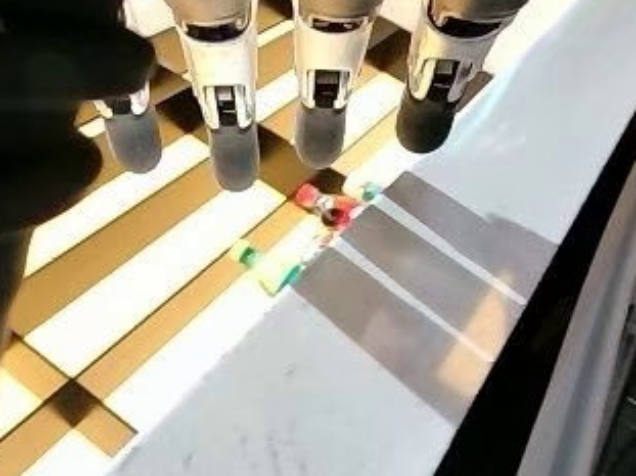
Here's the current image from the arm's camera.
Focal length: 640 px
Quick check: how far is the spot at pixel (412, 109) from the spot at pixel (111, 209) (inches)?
Looks like 30.7 in.
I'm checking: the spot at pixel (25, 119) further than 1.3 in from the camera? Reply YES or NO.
YES
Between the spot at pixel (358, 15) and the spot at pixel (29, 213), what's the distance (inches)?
Around 4.3 in, point to point.
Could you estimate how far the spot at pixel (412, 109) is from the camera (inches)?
Depth: 6.5 in.
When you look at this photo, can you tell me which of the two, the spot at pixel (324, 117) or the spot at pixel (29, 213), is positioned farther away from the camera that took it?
The spot at pixel (324, 117), it's more distant.
